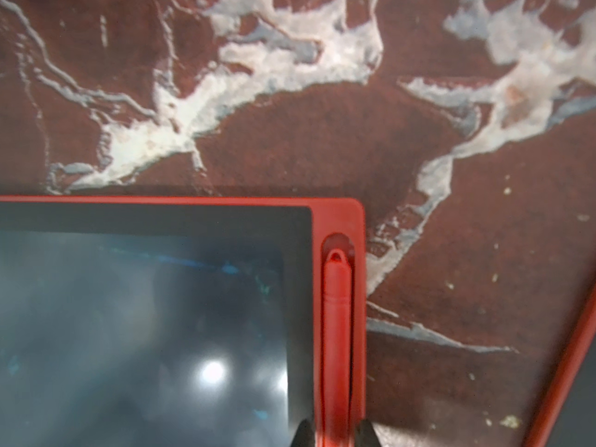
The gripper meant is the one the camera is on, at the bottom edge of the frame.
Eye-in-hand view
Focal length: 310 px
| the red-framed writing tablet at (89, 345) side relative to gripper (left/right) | left |
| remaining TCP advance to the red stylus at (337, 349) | 10 mm |
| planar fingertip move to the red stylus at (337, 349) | 1 mm to the right, then 23 mm up |
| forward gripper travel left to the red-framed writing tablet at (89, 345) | 25 mm |
